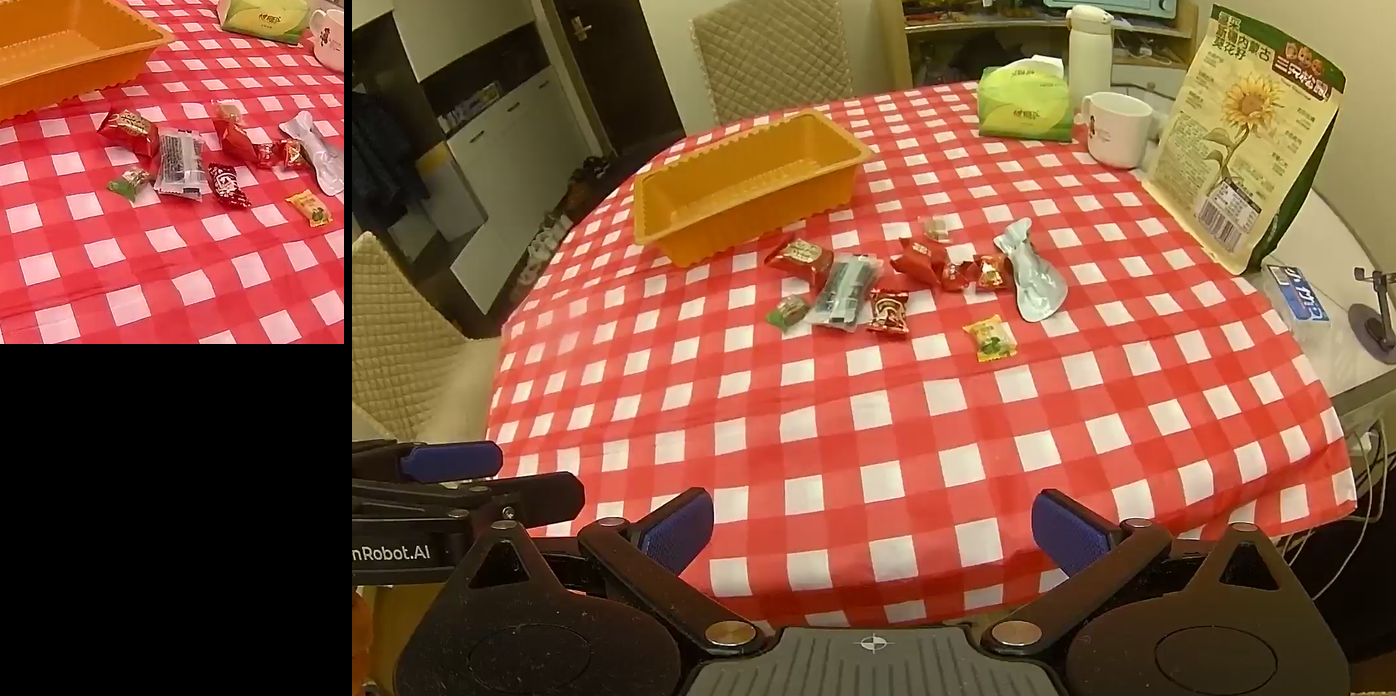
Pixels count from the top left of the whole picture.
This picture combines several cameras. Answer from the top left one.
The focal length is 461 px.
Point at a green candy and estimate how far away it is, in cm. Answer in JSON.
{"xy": [129, 182], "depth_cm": 41.3}
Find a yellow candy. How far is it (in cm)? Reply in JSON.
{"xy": [310, 209], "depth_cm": 43.4}
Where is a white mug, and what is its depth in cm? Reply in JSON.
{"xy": [340, 36], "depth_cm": 62.3}
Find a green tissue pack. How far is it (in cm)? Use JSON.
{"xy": [264, 8], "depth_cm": 64.7}
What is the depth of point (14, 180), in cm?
40.3
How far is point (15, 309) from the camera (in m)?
0.32
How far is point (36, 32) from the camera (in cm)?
56.8
